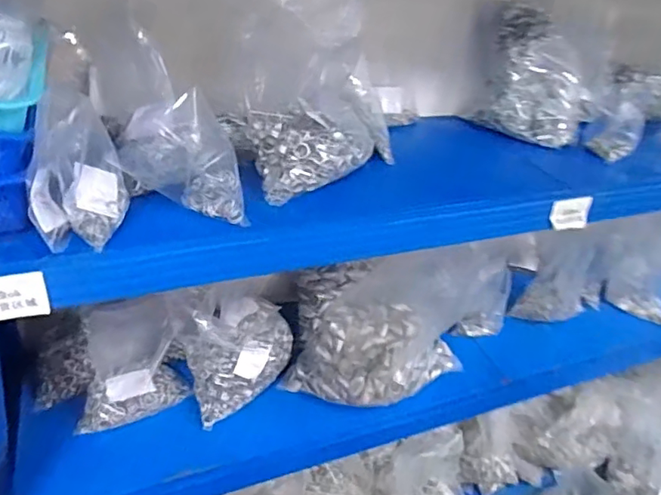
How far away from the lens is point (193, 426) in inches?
39.26

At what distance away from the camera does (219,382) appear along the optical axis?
39.35 inches

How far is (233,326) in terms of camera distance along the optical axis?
3.328 ft

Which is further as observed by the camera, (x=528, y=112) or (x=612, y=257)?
(x=612, y=257)

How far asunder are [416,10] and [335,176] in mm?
406

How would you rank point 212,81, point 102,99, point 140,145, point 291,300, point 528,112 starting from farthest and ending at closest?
1. point 291,300
2. point 528,112
3. point 212,81
4. point 102,99
5. point 140,145

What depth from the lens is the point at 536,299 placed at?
133.1 cm

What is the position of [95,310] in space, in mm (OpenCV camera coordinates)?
(-394, 106, 938)

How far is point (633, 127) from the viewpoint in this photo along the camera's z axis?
1.09 metres

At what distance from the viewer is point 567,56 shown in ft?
3.77

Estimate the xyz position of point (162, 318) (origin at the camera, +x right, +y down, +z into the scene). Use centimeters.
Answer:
(-30.4, 12.8, 100.5)

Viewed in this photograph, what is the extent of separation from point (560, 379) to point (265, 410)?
29.92 inches

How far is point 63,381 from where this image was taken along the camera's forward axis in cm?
101.8

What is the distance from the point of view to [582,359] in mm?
1358

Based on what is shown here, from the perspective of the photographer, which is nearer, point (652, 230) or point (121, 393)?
point (121, 393)

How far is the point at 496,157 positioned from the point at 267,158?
0.51 m

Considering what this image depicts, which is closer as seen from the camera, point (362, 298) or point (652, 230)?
point (362, 298)

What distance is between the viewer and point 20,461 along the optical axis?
933mm

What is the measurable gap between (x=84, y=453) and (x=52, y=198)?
502 mm

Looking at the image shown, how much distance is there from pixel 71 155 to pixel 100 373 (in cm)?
49.9

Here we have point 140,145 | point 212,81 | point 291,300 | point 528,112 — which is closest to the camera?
point 140,145

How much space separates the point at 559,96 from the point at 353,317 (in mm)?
622

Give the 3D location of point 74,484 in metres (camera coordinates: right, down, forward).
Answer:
(-0.413, 0.383, 0.904)
